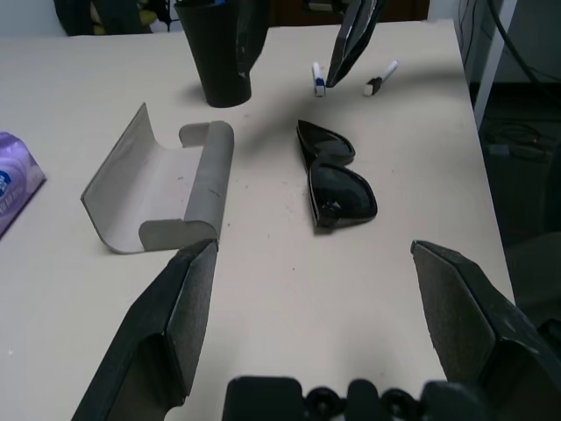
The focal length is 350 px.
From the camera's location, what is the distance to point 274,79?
484mm

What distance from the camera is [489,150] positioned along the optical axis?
4.879ft

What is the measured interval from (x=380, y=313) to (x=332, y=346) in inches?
1.30

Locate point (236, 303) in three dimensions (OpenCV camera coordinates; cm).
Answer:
(-2.7, 5.7, 20.5)

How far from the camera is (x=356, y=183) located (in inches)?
10.37

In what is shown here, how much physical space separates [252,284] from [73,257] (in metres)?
0.142

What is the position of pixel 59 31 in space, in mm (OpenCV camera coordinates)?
(-1010, -810, 1557)

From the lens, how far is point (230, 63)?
393mm

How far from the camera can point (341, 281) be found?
208mm

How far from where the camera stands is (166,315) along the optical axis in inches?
3.11

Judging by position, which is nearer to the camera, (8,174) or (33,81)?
(8,174)

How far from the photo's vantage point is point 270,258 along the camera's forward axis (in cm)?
23.0

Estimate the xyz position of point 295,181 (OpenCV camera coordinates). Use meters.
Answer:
(0.013, -0.023, 0.292)

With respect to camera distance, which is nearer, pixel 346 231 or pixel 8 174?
pixel 346 231

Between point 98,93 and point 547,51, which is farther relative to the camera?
point 547,51

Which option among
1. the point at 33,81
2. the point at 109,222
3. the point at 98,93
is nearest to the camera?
the point at 109,222

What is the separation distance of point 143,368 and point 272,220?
7.43 inches

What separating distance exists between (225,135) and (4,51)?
88.3 centimetres

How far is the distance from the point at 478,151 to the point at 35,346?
350 millimetres

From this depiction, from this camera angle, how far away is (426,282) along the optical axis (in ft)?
0.347

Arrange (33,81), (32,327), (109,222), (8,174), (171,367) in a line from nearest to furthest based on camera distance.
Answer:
1. (171,367)
2. (32,327)
3. (109,222)
4. (8,174)
5. (33,81)

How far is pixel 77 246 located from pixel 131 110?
261mm

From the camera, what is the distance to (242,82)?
41.6cm
